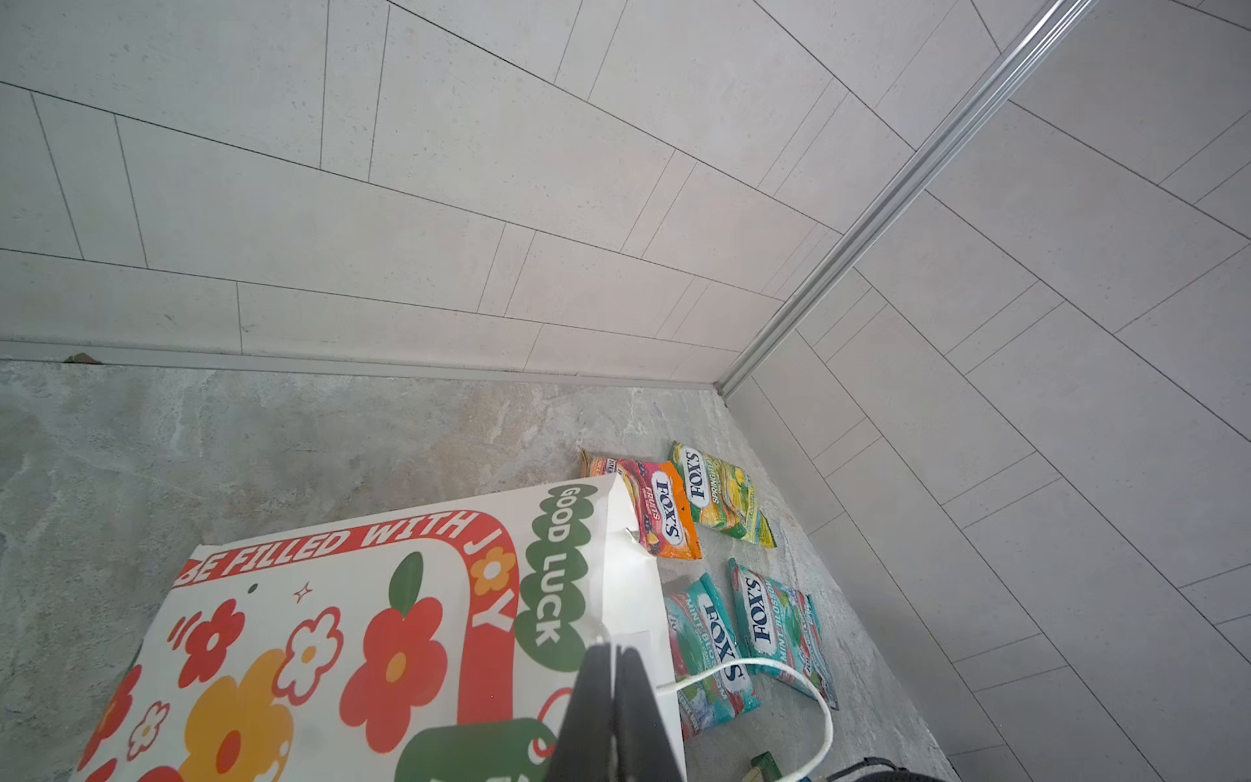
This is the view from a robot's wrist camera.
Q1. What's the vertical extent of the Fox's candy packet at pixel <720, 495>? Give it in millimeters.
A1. 28

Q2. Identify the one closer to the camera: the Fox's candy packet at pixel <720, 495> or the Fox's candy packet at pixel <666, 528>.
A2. Fox's candy packet at pixel <666, 528>

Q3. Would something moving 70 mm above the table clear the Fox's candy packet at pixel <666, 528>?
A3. yes

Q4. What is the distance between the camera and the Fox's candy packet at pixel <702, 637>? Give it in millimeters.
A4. 510

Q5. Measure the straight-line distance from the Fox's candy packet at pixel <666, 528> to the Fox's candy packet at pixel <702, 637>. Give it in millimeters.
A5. 123

